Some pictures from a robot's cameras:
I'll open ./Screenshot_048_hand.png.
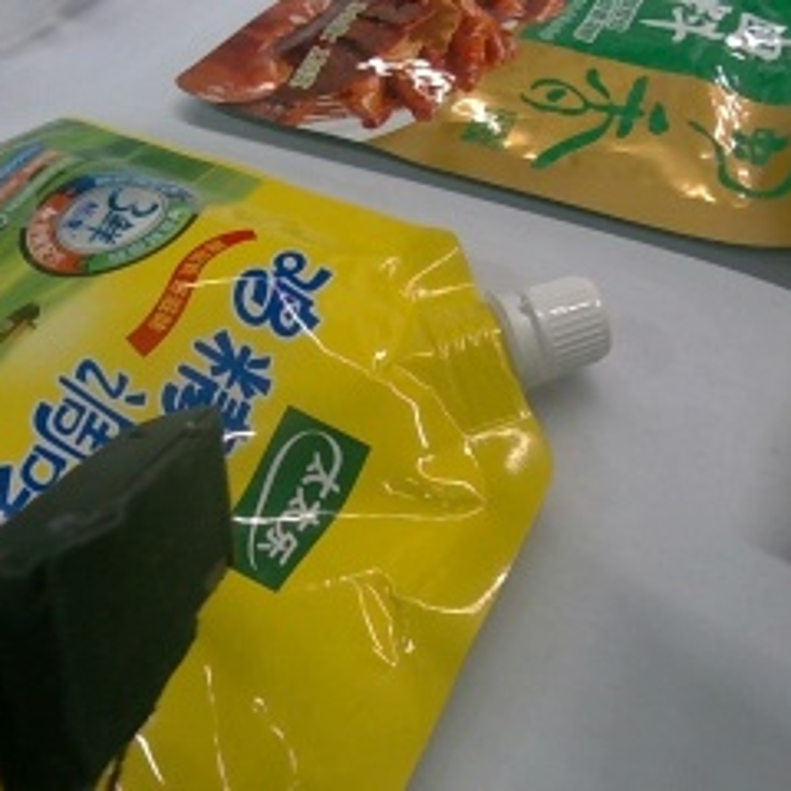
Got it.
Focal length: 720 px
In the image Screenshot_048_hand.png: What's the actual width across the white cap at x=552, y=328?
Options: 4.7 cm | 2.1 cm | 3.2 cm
2.1 cm
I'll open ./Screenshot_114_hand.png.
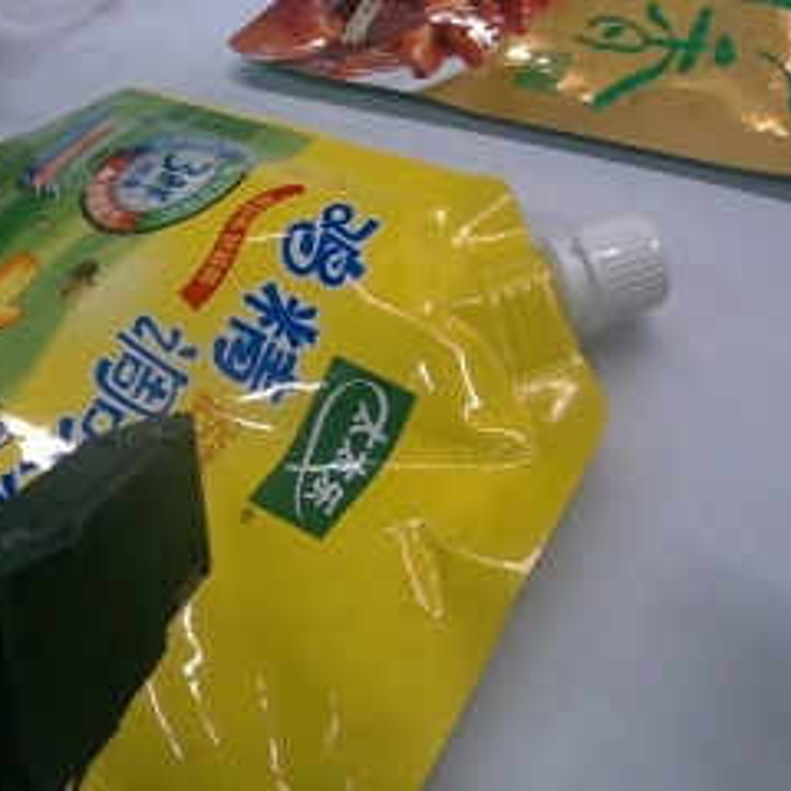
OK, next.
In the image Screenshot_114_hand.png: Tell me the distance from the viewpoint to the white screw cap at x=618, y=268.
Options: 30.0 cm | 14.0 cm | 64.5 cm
14.0 cm
